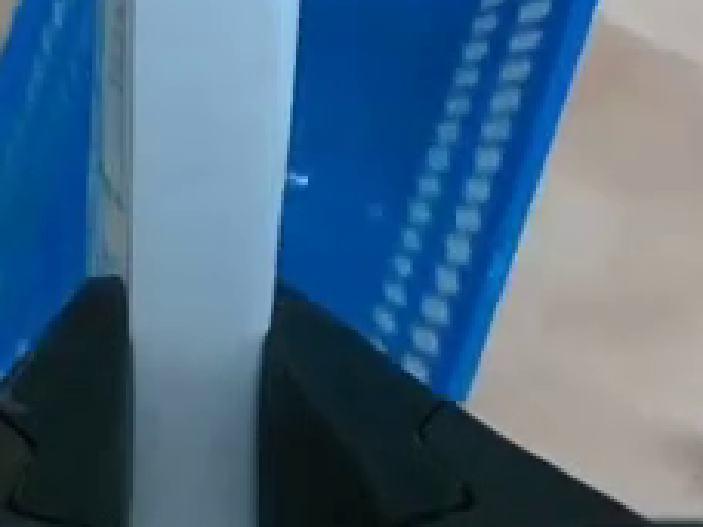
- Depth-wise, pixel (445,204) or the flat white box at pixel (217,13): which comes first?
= flat white box at pixel (217,13)
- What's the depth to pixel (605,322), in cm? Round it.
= 29
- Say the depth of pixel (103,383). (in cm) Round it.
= 8
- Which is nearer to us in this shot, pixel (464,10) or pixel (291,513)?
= pixel (291,513)
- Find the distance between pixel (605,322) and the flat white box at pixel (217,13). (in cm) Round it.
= 22
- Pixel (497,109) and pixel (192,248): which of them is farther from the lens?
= pixel (497,109)
